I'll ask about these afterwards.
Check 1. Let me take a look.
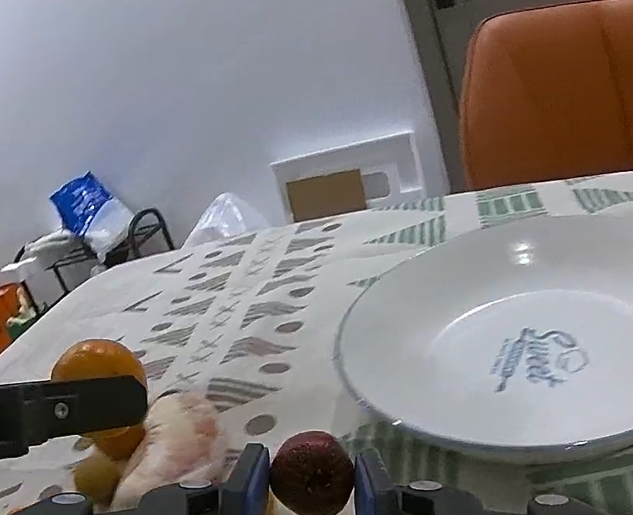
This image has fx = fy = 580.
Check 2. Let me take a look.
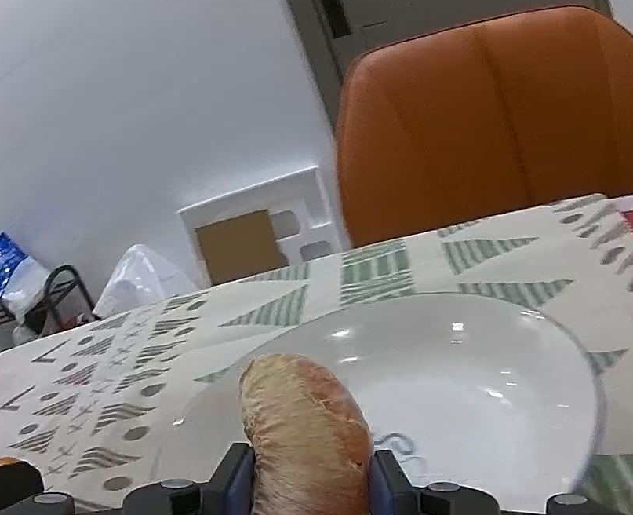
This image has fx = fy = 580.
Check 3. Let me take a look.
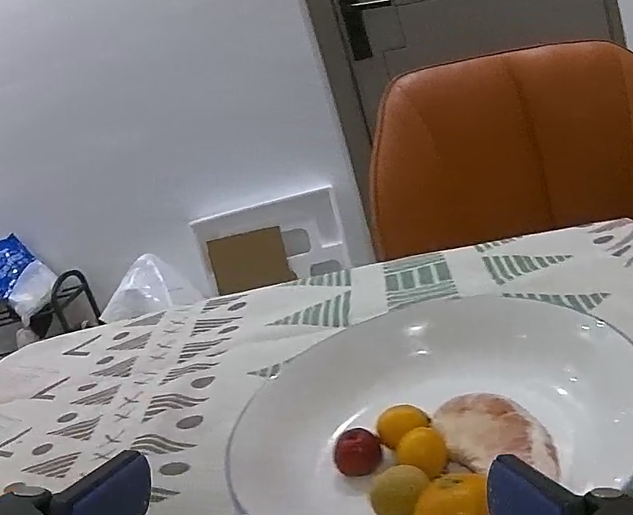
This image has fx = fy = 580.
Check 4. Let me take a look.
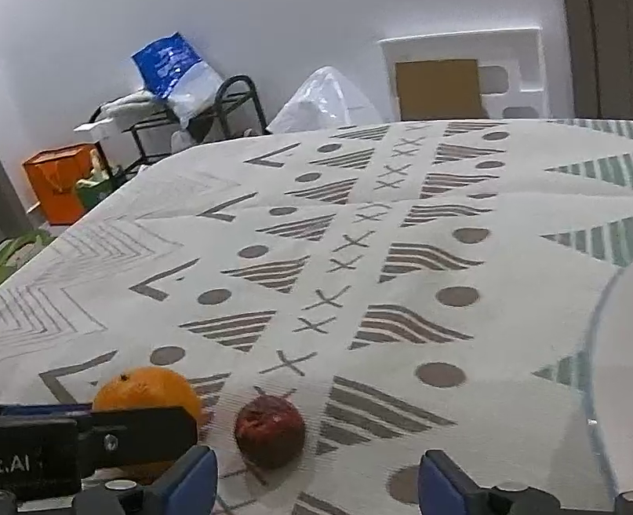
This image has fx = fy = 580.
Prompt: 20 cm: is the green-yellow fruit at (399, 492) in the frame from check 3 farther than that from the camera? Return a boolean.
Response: True

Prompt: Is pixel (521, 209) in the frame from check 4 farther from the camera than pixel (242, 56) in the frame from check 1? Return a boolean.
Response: False

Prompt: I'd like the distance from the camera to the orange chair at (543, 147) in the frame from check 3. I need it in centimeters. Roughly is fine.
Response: 74 cm.

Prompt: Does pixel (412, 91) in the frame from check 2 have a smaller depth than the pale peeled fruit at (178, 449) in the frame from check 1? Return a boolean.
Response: False

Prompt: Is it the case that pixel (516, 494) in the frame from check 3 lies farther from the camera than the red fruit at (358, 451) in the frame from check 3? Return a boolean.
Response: False

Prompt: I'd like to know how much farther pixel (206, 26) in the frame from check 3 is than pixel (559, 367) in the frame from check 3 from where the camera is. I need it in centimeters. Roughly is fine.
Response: 135 cm.

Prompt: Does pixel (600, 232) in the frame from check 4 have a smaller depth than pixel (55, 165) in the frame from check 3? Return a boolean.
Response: True

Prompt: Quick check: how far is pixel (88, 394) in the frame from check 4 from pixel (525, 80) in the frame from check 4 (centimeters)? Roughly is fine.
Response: 153 cm.

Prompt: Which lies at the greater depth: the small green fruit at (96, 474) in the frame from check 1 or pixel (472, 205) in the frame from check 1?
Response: Pixel (472, 205) in the frame from check 1.

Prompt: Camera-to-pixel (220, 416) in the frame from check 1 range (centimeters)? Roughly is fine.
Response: 33 cm.

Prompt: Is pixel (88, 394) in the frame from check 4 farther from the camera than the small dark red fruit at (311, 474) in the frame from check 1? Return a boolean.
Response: True

